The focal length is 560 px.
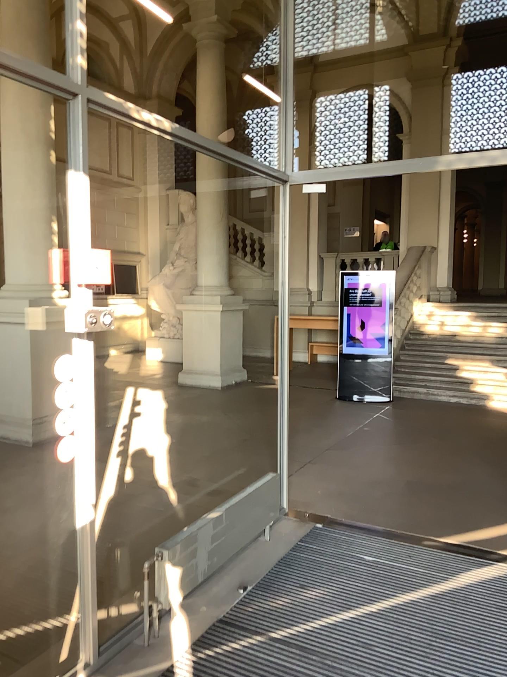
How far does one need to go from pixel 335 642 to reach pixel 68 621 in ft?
3.87

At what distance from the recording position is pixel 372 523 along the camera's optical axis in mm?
3758

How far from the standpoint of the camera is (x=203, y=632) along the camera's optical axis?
102 inches

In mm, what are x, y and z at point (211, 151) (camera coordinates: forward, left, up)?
(2891, 212, 927)

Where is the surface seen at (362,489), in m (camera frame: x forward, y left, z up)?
(4.40, -0.86, -1.24)

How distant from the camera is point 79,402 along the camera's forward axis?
2.16 meters

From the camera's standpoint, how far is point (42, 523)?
145 inches

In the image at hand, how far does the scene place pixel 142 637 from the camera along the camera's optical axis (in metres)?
2.52

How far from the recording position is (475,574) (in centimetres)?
310

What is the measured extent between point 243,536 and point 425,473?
7.13ft

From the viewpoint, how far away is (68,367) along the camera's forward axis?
2150 millimetres

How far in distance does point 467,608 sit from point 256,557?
3.74 ft

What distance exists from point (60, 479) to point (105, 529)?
3.59ft

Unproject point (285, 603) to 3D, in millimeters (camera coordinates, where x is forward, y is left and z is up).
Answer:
(2811, -164, -1360)

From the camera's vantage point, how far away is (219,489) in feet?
14.5

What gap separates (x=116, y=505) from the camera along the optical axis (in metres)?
3.91
